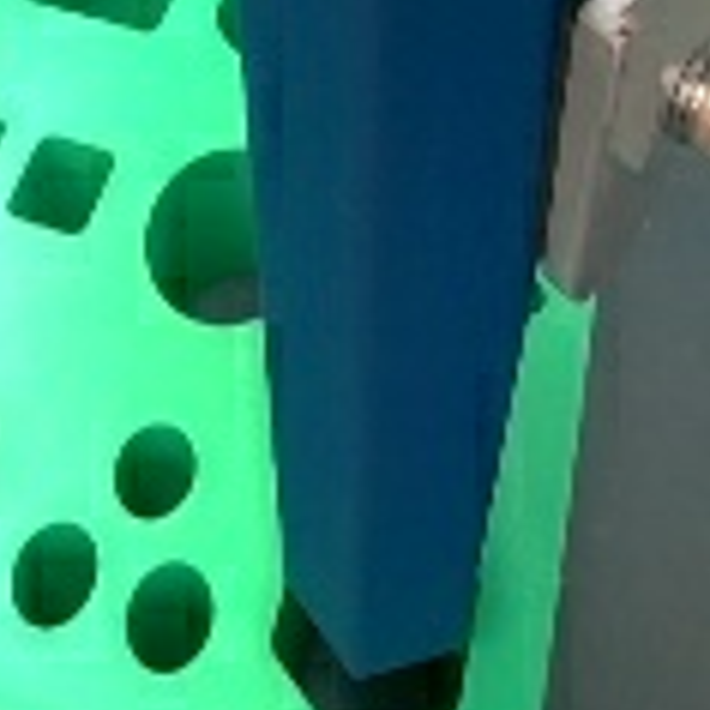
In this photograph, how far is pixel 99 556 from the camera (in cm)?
24.9

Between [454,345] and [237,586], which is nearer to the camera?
[454,345]

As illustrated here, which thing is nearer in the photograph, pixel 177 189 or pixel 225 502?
pixel 225 502

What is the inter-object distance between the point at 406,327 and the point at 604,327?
0.20 meters

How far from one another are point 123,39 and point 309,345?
0.646ft

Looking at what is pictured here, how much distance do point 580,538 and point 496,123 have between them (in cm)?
19.6

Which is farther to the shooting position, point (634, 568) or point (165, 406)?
point (634, 568)

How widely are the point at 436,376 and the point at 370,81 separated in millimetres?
52

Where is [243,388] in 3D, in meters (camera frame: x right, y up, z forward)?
(-0.031, -0.007, 0.269)

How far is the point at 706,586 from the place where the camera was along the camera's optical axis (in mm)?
294

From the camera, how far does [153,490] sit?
0.911 feet

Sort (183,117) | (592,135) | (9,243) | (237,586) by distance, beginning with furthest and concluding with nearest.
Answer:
(183,117) → (9,243) → (237,586) → (592,135)

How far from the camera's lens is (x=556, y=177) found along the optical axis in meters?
0.13

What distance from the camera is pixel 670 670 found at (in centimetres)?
28.3

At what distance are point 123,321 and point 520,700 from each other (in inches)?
5.41

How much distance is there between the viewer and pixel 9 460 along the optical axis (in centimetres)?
26.1

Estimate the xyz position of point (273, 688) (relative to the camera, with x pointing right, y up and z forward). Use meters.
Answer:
(-0.019, -0.061, 0.234)

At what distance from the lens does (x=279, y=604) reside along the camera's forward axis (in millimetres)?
243

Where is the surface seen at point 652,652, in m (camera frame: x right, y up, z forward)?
(0.091, -0.068, 0.286)

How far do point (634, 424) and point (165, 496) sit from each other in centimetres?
15.6

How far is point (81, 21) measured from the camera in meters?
0.33

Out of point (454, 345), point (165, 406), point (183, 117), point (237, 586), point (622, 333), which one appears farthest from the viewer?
point (622, 333)

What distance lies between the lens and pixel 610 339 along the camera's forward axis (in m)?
0.33
